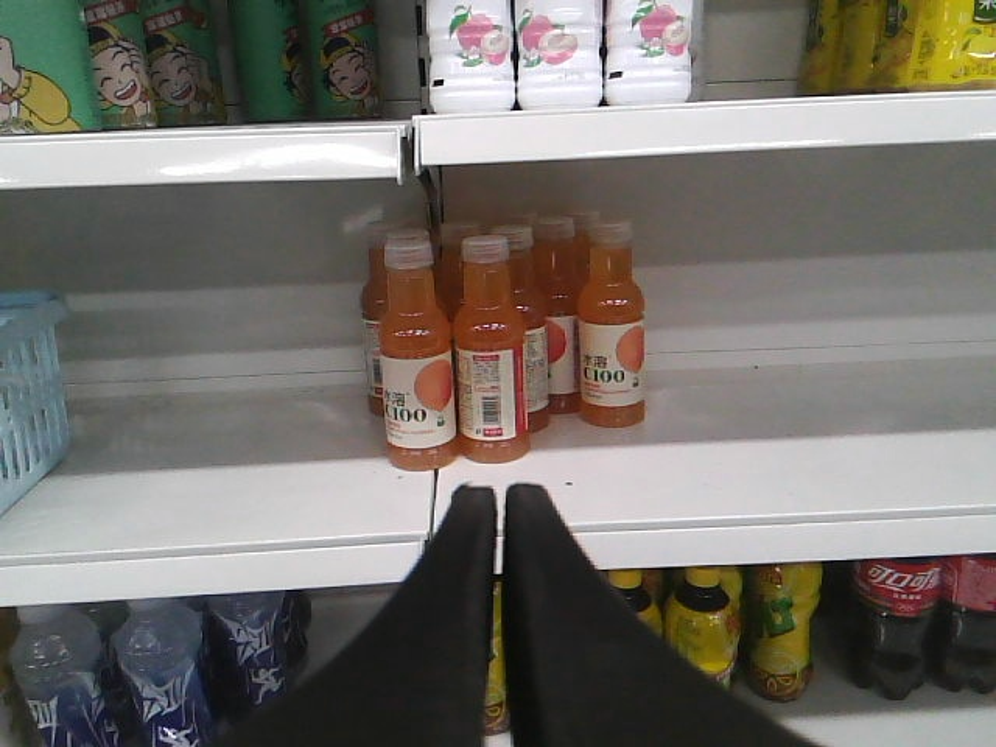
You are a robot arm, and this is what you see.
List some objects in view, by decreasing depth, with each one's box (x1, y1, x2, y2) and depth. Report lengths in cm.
- cola bottle: [931, 554, 996, 694], 77.0 cm
- clear water bottle: [209, 591, 288, 717], 76.2 cm
- orange juice bottle: [566, 210, 601, 286], 75.9 cm
- cola bottle: [850, 557, 942, 700], 75.3 cm
- orange juice bottle: [534, 216, 580, 414], 74.8 cm
- green can: [229, 0, 310, 121], 73.4 cm
- green can: [305, 0, 380, 118], 71.9 cm
- orange juice bottle: [579, 221, 644, 428], 71.7 cm
- orange juice bottle: [492, 224, 549, 433], 70.1 cm
- orange juice bottle: [436, 223, 482, 321], 68.0 cm
- clear water bottle: [112, 599, 213, 747], 67.2 cm
- clear water bottle: [9, 605, 121, 747], 66.6 cm
- green can: [142, 0, 227, 126], 66.6 cm
- orange juice bottle: [380, 232, 459, 470], 65.5 cm
- orange juice bottle: [454, 235, 529, 464], 64.9 cm
- green can: [79, 0, 157, 129], 56.8 cm
- white peach drink container: [515, 0, 602, 109], 54.4 cm
- white peach drink container: [426, 0, 515, 114], 54.1 cm
- green can: [0, 0, 101, 134], 50.0 cm

